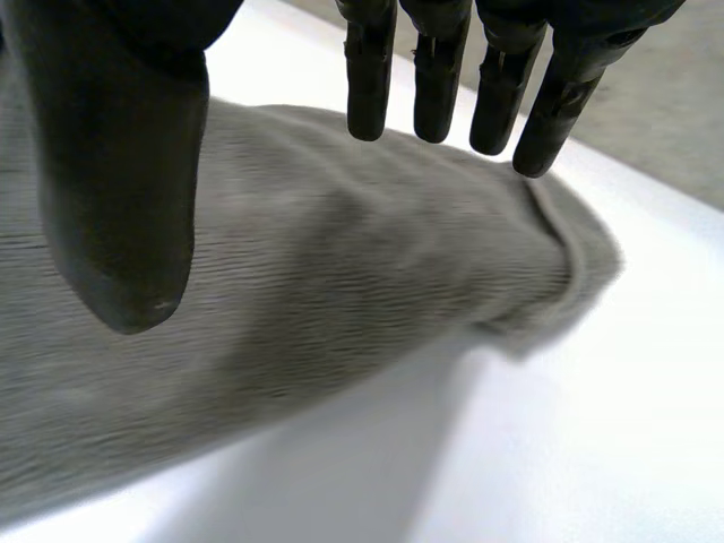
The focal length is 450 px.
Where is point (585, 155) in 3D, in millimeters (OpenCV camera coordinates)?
(319, -158, 622)

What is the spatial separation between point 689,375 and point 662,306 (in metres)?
0.074

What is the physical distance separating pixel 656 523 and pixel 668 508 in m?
0.016

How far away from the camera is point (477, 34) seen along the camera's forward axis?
2.242 ft

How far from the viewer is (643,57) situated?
589mm

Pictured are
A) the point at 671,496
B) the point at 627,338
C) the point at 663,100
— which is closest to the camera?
the point at 671,496

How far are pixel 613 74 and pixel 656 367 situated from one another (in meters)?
0.442

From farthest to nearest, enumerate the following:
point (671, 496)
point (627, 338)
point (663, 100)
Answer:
point (663, 100) → point (627, 338) → point (671, 496)

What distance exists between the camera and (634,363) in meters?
0.362

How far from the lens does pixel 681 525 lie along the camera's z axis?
0.923ft

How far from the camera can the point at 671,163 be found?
619mm

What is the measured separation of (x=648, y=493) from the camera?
0.289 m

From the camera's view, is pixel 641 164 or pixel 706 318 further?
pixel 641 164

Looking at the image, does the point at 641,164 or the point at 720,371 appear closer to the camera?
the point at 720,371

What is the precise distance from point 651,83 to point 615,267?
0.328 metres

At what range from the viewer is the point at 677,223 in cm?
54.4

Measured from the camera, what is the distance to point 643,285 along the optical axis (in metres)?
0.432

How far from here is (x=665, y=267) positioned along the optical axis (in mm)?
465

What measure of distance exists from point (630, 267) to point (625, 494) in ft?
0.798

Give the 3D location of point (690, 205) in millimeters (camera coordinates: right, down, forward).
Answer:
(444, -83, 589)

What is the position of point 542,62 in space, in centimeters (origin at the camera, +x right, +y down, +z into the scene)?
(27.3, -30.4, 65.5)

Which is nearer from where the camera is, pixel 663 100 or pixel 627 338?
pixel 627 338

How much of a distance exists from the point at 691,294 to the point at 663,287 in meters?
0.034
